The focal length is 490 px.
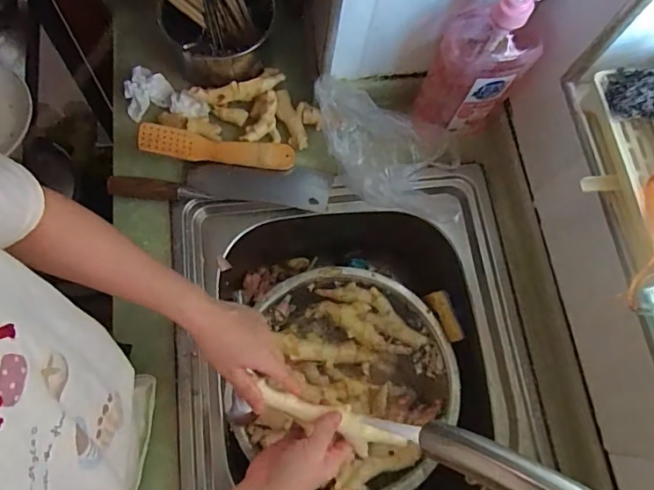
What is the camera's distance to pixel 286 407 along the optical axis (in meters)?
0.505

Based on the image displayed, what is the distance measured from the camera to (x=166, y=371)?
578 millimetres

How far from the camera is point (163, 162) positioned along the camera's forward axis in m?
0.659

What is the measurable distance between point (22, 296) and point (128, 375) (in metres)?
0.179

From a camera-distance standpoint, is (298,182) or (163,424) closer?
(163,424)

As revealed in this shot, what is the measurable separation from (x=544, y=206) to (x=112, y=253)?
0.503 meters

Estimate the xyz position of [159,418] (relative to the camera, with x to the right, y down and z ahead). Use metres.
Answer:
(-0.195, 0.202, 0.559)

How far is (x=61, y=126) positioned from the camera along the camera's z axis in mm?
1119

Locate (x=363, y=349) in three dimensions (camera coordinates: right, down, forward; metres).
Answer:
(0.048, 0.143, 0.675)

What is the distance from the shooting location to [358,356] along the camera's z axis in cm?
66.9

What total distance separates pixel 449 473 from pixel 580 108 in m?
0.448

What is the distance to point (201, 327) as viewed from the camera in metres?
0.469

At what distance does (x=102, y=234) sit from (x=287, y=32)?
1.543ft

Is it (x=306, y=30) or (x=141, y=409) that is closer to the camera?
(x=141, y=409)

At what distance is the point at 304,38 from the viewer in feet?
2.490

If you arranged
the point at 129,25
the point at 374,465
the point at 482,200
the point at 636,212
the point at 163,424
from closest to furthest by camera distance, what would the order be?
the point at 636,212 < the point at 163,424 < the point at 374,465 < the point at 482,200 < the point at 129,25

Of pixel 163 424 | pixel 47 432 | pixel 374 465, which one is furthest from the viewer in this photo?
pixel 374 465

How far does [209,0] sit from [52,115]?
640 mm

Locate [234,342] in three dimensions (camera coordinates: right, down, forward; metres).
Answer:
(-0.091, 0.096, 0.474)

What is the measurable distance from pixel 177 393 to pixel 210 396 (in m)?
0.040

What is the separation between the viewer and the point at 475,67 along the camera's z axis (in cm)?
55.5

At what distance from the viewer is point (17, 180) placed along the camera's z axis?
0.362 m

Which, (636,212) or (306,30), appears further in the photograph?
(306,30)
